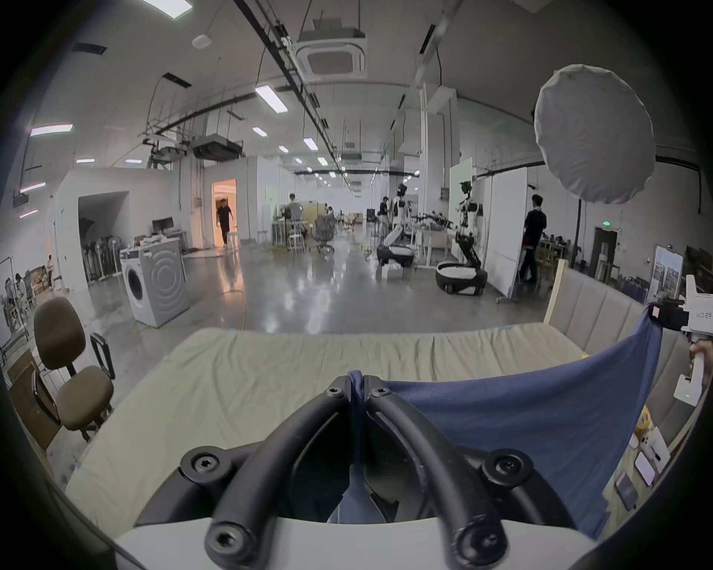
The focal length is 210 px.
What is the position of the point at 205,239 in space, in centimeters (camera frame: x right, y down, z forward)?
(-517.1, -157.9, 596.6)

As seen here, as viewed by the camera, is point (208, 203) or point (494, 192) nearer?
point (494, 192)

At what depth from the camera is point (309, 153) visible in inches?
249.39

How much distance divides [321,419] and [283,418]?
1.851 ft

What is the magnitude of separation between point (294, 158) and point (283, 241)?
3.23 meters

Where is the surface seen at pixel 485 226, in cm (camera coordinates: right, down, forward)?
(219.4, -101.9, 309.2)

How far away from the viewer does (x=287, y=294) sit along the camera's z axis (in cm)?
271.9

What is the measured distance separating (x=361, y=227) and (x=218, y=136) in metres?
5.26

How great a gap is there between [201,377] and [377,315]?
180.1 cm

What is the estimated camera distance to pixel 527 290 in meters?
2.90

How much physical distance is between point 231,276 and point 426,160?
550.6 cm

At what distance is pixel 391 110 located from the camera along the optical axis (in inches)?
201.88

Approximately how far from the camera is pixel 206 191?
554.8 centimetres

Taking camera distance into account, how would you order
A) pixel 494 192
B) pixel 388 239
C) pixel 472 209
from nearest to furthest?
pixel 472 209
pixel 494 192
pixel 388 239

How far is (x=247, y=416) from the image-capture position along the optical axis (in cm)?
47.6

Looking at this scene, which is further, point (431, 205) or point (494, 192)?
point (431, 205)

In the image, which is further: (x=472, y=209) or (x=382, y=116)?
(x=382, y=116)

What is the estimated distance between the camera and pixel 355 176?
6361 mm

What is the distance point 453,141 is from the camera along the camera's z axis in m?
4.68

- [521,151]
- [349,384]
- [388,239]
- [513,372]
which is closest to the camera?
[349,384]

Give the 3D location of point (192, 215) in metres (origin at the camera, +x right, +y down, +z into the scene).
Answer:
(-5.282, -2.278, 5.208)

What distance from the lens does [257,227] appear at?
19.981 feet

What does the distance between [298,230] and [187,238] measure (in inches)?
151.61
